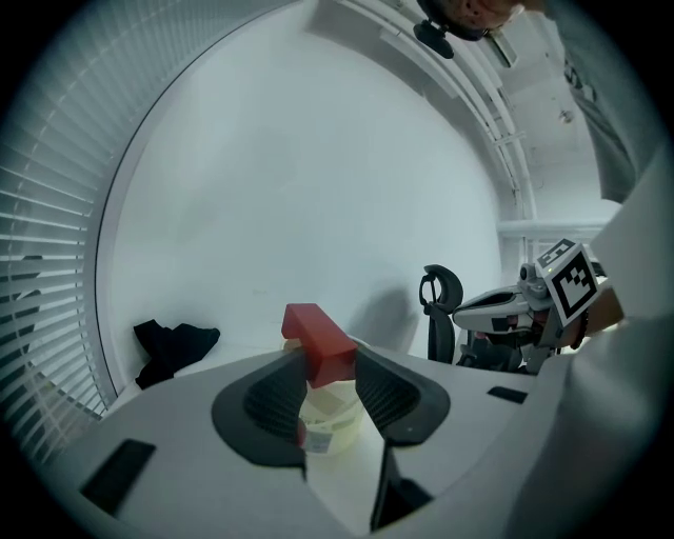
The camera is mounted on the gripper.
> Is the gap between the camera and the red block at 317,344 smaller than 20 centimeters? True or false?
True
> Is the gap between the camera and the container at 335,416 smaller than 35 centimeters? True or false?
True
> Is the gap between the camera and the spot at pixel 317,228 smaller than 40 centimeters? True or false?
False
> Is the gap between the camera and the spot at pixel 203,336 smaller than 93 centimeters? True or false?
True
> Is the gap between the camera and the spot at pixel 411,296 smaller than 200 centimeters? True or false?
True
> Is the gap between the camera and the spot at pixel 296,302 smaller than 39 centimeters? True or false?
False
